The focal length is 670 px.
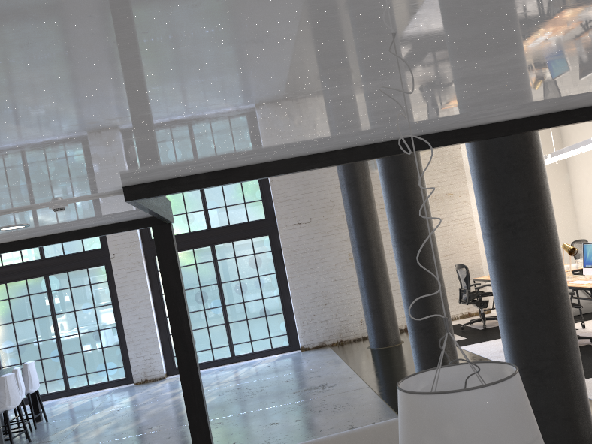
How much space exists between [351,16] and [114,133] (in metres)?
1.11

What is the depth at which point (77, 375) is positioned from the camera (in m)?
12.0

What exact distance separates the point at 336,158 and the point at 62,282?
9.51 m

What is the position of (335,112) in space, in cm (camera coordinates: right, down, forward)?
(16, -45, 275)

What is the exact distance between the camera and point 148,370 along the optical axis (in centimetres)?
1178

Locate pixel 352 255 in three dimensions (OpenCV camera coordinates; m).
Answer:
(1.04, 0.62, 12.17)

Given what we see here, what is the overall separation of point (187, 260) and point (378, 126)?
9383 mm

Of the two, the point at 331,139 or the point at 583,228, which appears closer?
the point at 331,139

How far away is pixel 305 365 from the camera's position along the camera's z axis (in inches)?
410

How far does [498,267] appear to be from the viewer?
4744 millimetres

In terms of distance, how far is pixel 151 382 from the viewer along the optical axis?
11661 mm

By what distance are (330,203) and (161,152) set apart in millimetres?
9353

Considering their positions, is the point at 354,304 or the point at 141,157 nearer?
the point at 141,157

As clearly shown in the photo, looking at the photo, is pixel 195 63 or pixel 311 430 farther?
pixel 311 430

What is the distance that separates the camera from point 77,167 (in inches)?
114

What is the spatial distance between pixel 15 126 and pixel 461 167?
11.1 meters

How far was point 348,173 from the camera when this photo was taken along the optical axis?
10.9 metres

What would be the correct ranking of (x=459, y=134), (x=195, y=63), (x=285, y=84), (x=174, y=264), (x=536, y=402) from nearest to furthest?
(x=195, y=63) → (x=285, y=84) → (x=459, y=134) → (x=536, y=402) → (x=174, y=264)

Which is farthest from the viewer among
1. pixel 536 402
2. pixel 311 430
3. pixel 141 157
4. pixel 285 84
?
pixel 311 430

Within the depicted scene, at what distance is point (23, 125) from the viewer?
209cm

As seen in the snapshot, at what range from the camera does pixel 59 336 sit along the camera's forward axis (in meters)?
12.0

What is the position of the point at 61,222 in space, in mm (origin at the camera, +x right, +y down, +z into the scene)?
(-1684, 2, 4845)

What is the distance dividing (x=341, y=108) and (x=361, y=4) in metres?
1.13
